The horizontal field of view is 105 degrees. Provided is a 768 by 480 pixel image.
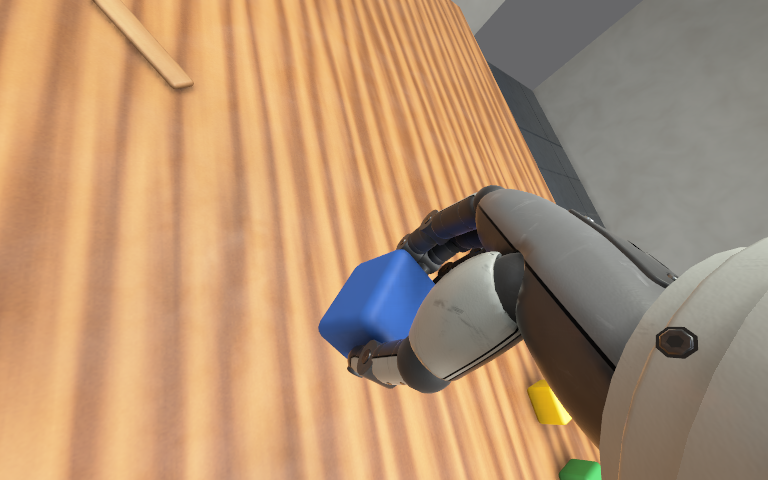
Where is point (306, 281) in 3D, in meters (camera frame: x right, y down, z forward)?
(-0.082, 0.044, 0.315)

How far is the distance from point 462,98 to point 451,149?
0.783 feet

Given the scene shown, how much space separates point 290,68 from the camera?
435 mm

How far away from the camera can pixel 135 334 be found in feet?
0.722

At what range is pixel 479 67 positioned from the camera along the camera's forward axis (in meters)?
0.958

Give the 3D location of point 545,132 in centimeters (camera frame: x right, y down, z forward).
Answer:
(245.3, -163.3, 451.1)

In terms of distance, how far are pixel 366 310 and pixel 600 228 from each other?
0.086 metres

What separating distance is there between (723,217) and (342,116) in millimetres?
4955

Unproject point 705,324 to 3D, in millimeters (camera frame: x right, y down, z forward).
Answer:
(37, 10, 34)

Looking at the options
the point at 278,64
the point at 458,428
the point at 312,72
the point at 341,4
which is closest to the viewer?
the point at 458,428

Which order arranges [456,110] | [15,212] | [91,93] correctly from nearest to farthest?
1. [15,212]
2. [91,93]
3. [456,110]

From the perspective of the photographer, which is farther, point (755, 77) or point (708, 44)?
point (708, 44)

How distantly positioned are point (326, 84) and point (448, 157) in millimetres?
270

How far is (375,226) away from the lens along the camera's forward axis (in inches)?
15.98

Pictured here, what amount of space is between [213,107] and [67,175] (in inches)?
5.99

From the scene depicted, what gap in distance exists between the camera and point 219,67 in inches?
14.26

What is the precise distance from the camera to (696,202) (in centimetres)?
358.7

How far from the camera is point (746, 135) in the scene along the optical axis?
3.286 metres

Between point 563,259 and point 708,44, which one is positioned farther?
point 708,44

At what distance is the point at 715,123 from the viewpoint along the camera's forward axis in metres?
3.465

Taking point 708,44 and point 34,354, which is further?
point 708,44

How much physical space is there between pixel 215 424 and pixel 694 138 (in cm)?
532.8

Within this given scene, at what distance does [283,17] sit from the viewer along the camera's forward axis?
475 mm
